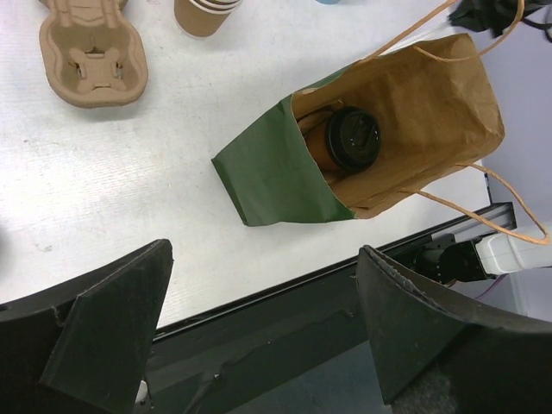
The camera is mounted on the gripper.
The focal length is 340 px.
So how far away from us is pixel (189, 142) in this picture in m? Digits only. 0.478
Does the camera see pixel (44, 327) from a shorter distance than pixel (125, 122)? Yes.
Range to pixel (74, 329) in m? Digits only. 0.079
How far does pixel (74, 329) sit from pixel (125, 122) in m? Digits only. 0.421
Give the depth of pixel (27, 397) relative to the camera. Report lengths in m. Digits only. 0.068
